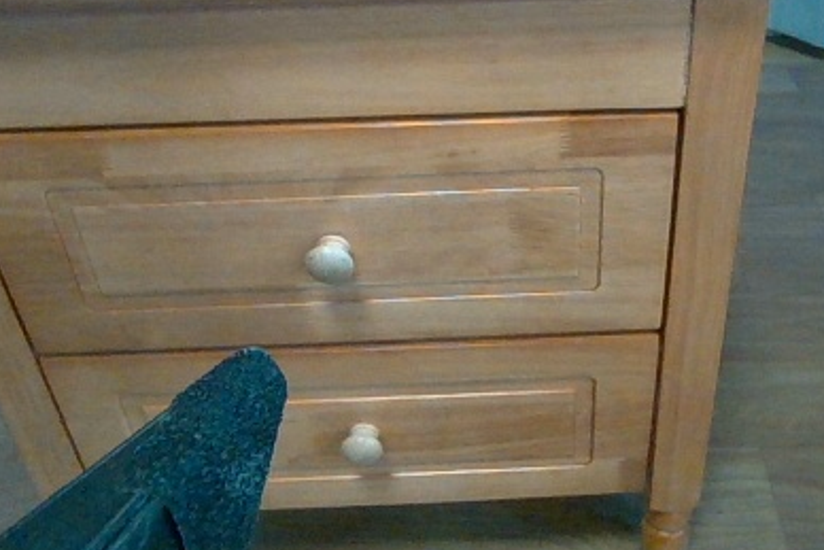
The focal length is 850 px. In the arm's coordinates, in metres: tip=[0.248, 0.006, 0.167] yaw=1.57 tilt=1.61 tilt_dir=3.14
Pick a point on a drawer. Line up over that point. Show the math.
Drawer: at (166, 234)
Where the gripper would land: below the picture
Offset right in the picture ≈ -0.208 m
Offset up in the picture ≈ 0.307 m
Picture right, in the arm's axes = (cos(yaw), sin(yaw)) = (cos(1.57), sin(1.57)) = (0.001, 1.000)
Picture up, in the arm's axes = (-sin(yaw), cos(yaw)) = (-1.000, 0.001)
Move = offset right × picture right + offset up × picture up = -0.208 × (0.001, 1.000) + 0.307 × (-1.000, 0.001) = (-0.307, -0.208) m
New position = tip + move = (0.248, 0.006) + (-0.307, -0.208) = (-0.059, -0.202) m
Length of the move = √((-0.307)² + (-0.208)²) = 0.371 m
Already lined up (within 0.02 m)? 0.371 ≥ 0.02, so no
